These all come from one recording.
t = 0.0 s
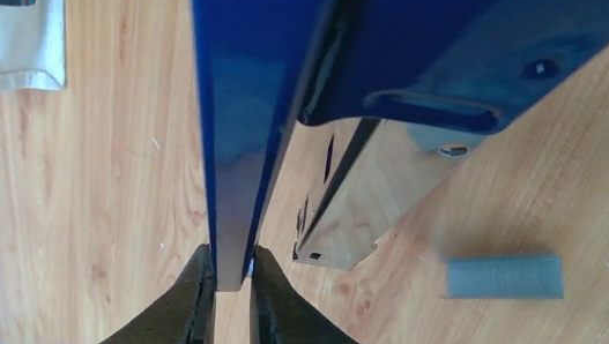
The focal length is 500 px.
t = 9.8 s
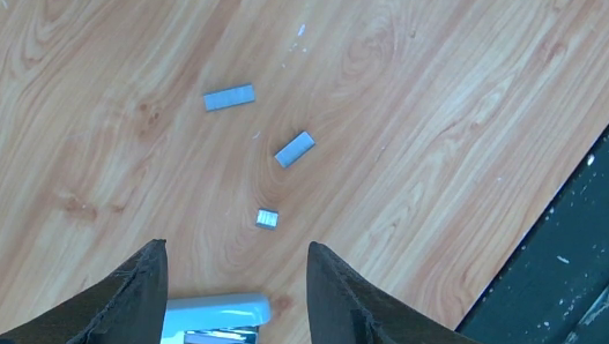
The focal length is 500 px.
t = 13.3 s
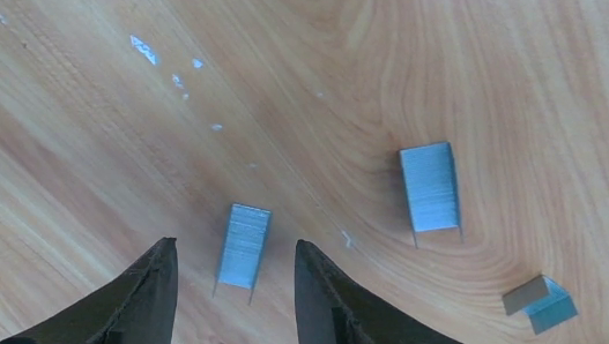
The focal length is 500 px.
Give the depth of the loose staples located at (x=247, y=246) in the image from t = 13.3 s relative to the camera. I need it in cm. 15.3
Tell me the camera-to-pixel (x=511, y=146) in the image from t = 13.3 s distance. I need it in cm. 13.1
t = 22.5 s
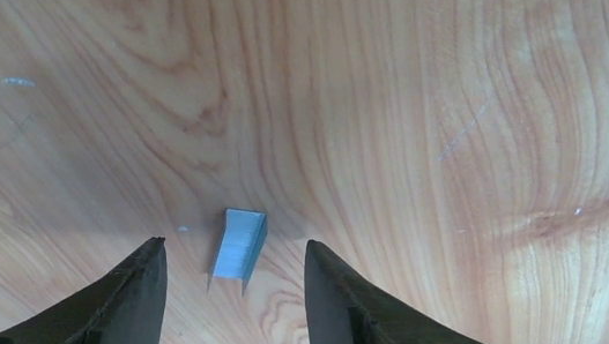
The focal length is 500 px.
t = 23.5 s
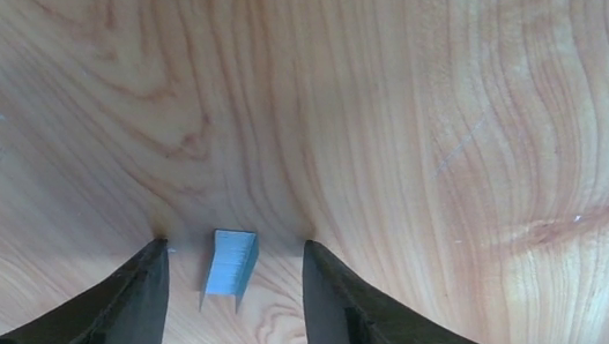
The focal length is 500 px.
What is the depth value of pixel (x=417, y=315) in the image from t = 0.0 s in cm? 19.5
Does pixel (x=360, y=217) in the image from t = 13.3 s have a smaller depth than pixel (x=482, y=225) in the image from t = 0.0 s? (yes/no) Yes.
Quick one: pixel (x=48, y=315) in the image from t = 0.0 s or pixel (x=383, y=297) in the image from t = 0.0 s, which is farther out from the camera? pixel (x=48, y=315) in the image from t = 0.0 s
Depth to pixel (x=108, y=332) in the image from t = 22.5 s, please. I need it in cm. 7.7
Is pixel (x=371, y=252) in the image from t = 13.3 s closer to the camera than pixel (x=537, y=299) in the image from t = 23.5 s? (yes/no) Yes.
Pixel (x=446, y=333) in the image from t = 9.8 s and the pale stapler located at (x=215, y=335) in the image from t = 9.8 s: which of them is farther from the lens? pale stapler located at (x=215, y=335) in the image from t = 9.8 s
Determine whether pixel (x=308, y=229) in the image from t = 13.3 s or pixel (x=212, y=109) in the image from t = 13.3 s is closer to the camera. pixel (x=212, y=109) in the image from t = 13.3 s
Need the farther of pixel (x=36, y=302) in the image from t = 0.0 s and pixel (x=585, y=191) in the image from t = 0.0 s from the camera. pixel (x=36, y=302) in the image from t = 0.0 s
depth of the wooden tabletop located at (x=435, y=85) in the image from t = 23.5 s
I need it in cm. 11.3
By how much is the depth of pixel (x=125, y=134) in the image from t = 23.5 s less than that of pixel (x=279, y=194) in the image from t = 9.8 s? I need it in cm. 25.3
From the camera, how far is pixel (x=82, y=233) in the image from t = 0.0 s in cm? 35.2
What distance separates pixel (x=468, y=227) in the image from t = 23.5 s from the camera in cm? 15.4
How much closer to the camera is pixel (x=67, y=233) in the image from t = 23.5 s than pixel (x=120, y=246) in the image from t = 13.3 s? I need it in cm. 2.7
